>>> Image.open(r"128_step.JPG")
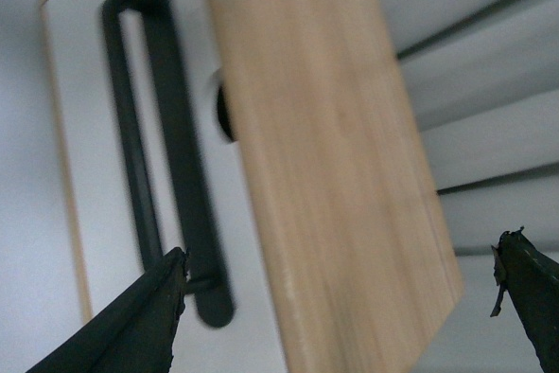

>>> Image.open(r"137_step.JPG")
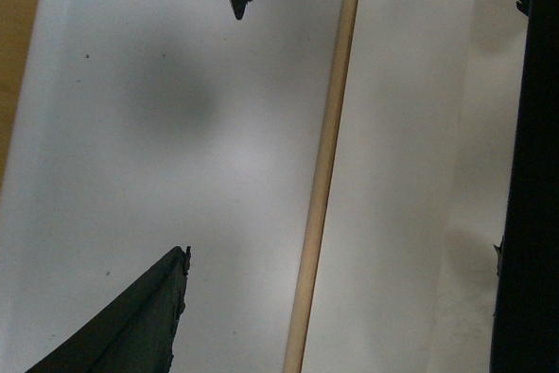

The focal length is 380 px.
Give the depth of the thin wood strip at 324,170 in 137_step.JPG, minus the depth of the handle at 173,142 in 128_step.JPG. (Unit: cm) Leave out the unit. 5.7
